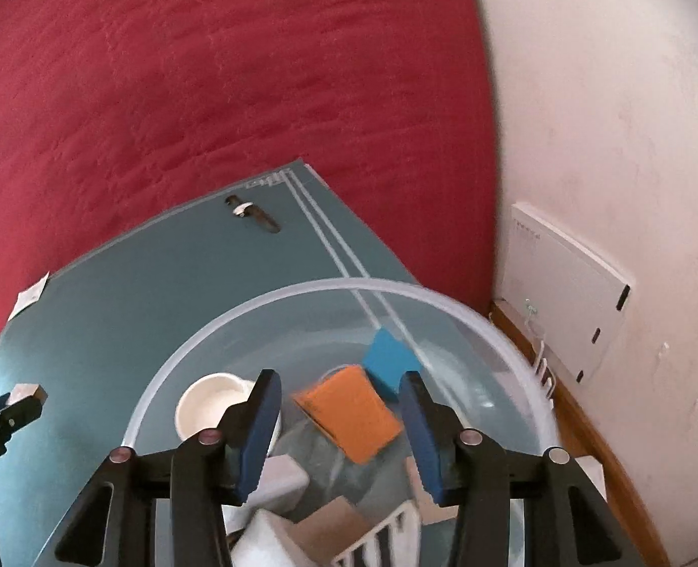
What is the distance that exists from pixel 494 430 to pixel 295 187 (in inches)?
16.53

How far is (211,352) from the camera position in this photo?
185 millimetres

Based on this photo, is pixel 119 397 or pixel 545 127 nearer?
pixel 119 397

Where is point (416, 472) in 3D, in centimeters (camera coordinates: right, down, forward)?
(3.4, 9.2, 12.9)

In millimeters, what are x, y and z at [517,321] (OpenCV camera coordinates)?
(538, 115, 878)

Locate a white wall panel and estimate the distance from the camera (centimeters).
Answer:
(569, 297), 62.1 centimeters

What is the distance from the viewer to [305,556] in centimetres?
8.4

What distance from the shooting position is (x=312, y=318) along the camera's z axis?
207mm

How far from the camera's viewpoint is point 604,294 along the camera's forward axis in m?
0.50

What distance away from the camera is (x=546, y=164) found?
1.879 feet

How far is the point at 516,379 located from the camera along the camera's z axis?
13.3 centimetres

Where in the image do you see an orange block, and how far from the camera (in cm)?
(351, 417), 12.8 cm

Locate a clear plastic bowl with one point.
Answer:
[316,286]

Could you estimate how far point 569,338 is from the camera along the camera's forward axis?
648 millimetres

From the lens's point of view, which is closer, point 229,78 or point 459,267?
point 229,78

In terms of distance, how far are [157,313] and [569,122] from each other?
76.6 cm

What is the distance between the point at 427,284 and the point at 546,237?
1.175 feet

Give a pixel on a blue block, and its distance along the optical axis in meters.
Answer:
(387, 357), 0.161 meters

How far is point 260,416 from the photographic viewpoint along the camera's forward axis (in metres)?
0.08

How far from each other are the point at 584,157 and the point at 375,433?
655 mm

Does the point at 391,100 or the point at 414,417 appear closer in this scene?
the point at 414,417

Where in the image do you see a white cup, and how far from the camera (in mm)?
(213, 405), 157 mm
